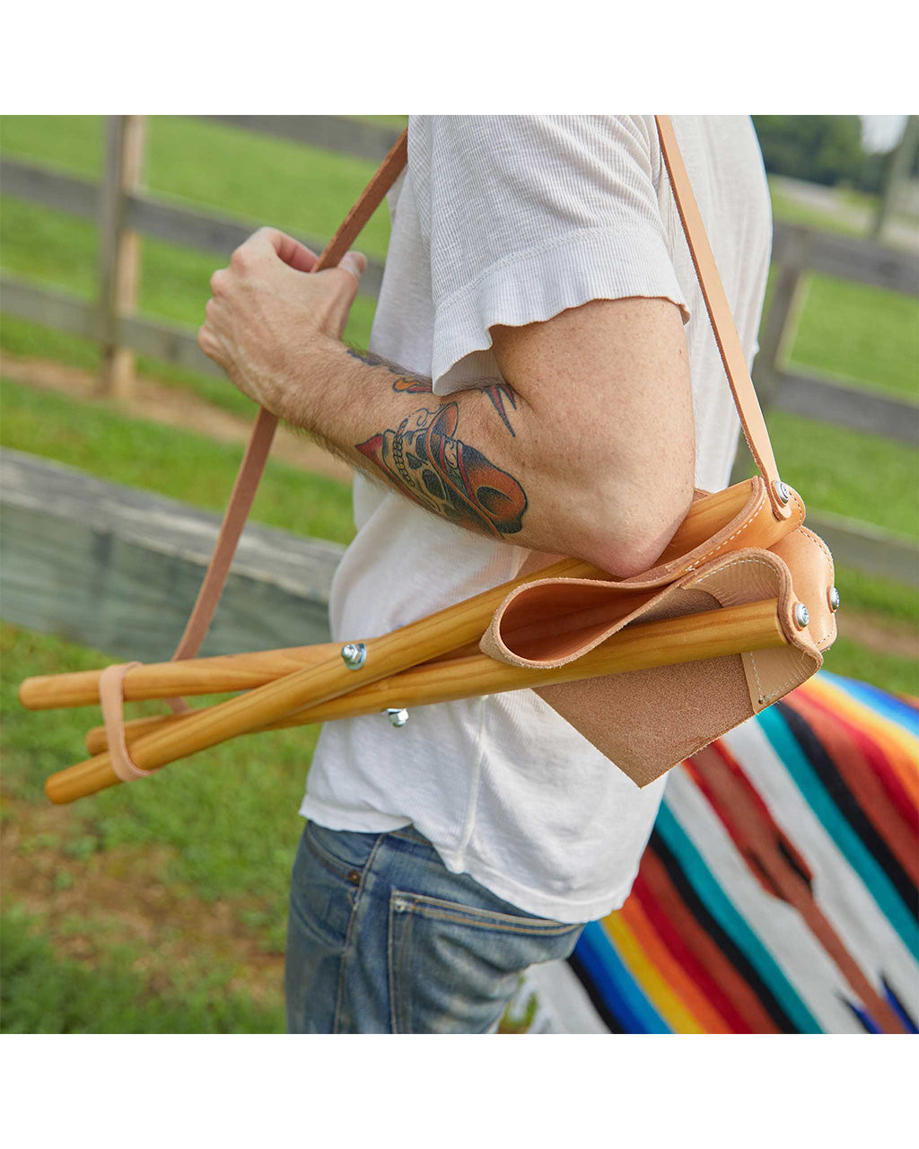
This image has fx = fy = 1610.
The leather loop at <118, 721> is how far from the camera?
About 1.33 meters.
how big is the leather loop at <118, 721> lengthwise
Around 0.10 meters, longest side.
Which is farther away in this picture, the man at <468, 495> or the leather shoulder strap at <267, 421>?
That's the leather shoulder strap.
